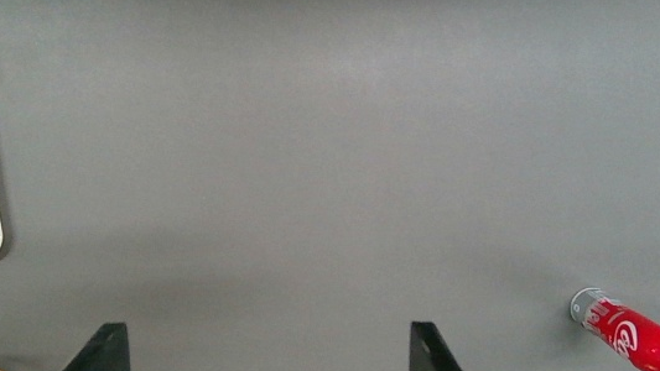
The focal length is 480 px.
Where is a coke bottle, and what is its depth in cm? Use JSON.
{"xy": [634, 338], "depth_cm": 50.4}
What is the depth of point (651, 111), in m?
0.575
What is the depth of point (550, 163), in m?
0.580
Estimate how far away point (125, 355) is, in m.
0.142
